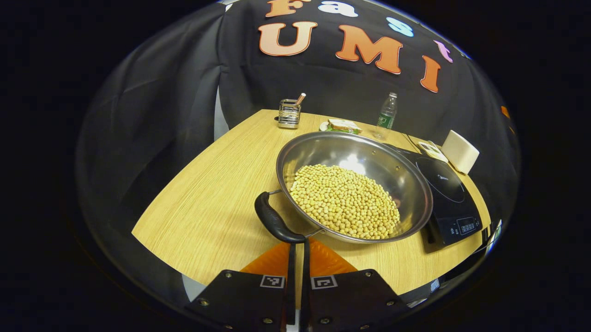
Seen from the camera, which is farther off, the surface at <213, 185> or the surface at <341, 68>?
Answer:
The surface at <341, 68>
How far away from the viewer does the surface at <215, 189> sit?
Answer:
227 mm
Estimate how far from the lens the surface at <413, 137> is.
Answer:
596 mm
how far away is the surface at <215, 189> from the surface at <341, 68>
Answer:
757 mm
